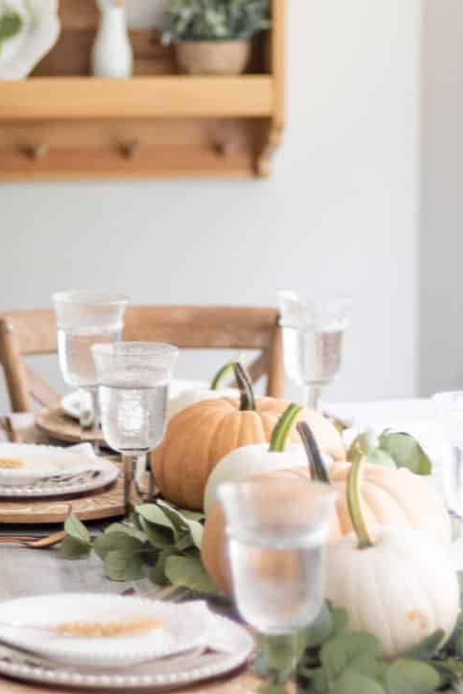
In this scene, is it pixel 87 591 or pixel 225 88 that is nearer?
pixel 87 591

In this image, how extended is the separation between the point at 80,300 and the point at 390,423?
21.1 inches

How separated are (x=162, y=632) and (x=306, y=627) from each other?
0.63ft

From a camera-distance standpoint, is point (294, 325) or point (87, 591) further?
point (294, 325)

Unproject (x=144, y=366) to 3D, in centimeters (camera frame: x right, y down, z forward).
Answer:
(-10, 2, 207)

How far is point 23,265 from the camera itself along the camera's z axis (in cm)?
357

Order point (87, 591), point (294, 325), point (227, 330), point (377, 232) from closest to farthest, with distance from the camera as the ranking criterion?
point (87, 591)
point (294, 325)
point (227, 330)
point (377, 232)

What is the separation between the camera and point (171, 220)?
3.60m

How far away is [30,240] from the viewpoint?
140 inches

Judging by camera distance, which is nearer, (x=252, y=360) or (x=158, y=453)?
(x=158, y=453)

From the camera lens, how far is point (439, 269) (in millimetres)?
3629

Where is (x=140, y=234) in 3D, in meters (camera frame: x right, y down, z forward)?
(-0.17, -0.22, 3.59)

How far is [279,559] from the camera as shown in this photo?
4.79ft

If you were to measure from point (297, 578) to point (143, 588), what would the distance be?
19.6 inches

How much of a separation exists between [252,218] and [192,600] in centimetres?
181

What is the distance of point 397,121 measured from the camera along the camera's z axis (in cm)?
361

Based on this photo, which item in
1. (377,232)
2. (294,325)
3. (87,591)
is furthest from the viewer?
(377,232)

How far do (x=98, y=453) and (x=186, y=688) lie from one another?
2.99 feet

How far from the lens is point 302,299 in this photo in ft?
7.79

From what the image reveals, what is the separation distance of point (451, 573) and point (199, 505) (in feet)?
1.82

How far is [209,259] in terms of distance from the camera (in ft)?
11.9

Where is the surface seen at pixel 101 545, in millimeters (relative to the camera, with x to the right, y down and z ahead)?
(-140, 213, 2035)

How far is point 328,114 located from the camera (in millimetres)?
3594
